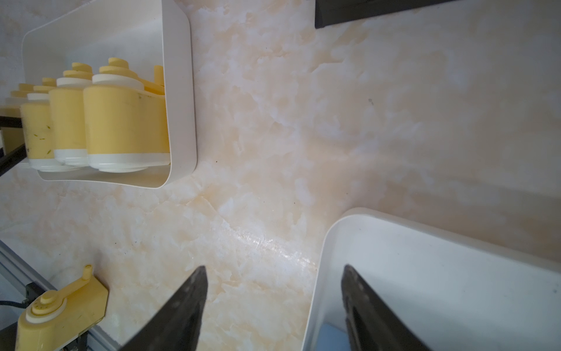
(1) How far must I translate sideways so my jaws align with the white storage box @ x=137, y=31 in centimeters? No need to be exact. Just the number. Count right as positive.
Solution: -17
(2) Tell me whether the jaws would still fall short of the yellow sharpener @ x=65, y=311 once pushed 3.8 cm along their axis. Reply YES or NO.
Solution: YES
(3) Robot, how far forward along the tool axis is the white storage box @ x=137, y=31 from your fingertips in centimeters? No need to be exact. Just the number.
Solution: 23
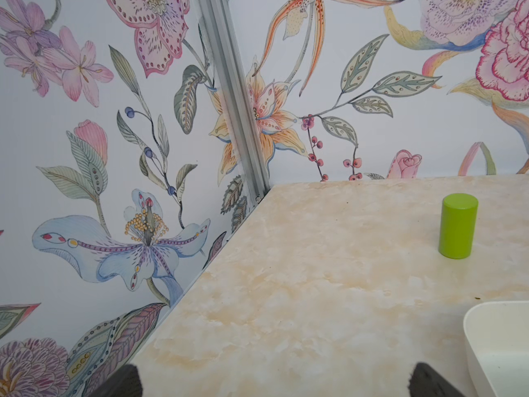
(4) How far must I translate sideways so my jaws align with the green cylinder @ x=459, y=205 in centimeters? No need to be exact. Just the number. Positive means right.
Solution: 17
(5) Tell me whether the jaws would still fall short of the green cylinder @ x=459, y=205 once pushed 12 cm along their axis. Reply YES or NO.
Solution: YES
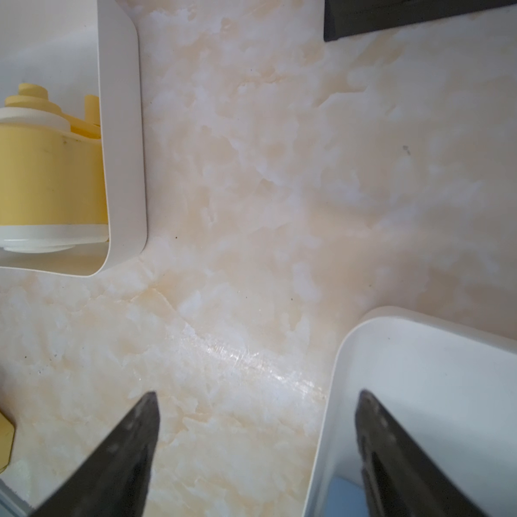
(6) How far must I translate sideways so my jaws align with the white storage box @ x=63, y=45 in centimeters? No need to be exact. Just the number. Use signs: + is right.
Solution: -16
(7) Tell me whether the jaws would still fall short of the white storage box @ x=63, y=45 once pushed 40 cm along their axis. Reply YES or NO.
Solution: NO
